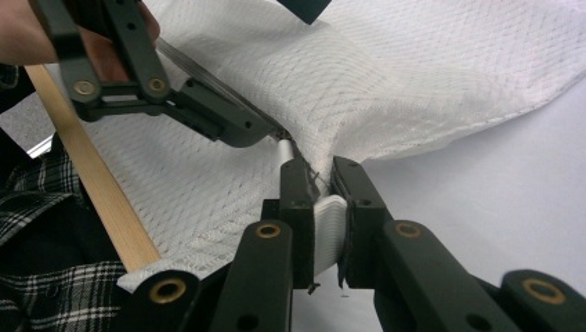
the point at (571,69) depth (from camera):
17 cm.
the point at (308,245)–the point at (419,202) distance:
10 cm.
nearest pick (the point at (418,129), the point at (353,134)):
The point at (353,134).
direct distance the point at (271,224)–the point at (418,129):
9 cm.
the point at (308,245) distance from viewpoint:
7 cm.
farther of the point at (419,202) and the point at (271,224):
The point at (419,202).
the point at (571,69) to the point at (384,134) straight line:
14 cm.
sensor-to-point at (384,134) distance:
13 cm.
